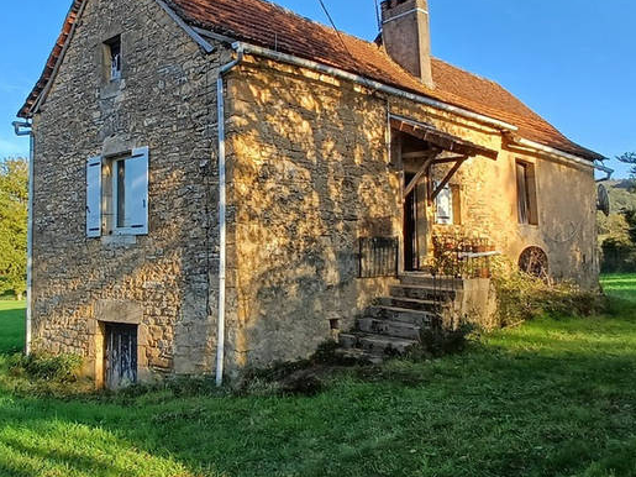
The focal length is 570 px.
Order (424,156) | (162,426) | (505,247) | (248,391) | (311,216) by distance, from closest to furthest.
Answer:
(162,426) < (248,391) < (311,216) < (424,156) < (505,247)

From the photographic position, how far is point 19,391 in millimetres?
9253

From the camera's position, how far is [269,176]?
880cm

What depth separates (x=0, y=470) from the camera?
4.95 meters

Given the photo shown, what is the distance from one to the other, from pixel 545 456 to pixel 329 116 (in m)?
6.44

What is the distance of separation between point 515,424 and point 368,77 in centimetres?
652

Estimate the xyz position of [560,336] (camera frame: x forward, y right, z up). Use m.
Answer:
(10.69, 4.03, -1.63)

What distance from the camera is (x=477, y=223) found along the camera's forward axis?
43.7 feet

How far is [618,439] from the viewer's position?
16.5ft

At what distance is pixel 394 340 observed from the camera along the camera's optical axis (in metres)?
9.27

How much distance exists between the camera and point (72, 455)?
532cm

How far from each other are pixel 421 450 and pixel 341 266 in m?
5.00

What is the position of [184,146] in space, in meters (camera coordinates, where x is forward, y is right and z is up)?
(8.92, -2.18, 1.50)

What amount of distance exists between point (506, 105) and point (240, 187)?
12123mm

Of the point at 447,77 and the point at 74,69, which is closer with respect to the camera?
the point at 74,69

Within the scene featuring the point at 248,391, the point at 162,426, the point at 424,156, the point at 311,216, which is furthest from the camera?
the point at 424,156

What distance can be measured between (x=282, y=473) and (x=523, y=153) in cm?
1249

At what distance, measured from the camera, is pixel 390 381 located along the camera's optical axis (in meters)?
7.86

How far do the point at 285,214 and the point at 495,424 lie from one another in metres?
4.49

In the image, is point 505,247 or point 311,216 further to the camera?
point 505,247

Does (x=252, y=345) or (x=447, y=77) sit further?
(x=447, y=77)

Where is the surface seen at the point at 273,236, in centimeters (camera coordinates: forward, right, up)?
(883, -74, 5)

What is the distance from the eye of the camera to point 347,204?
33.2ft
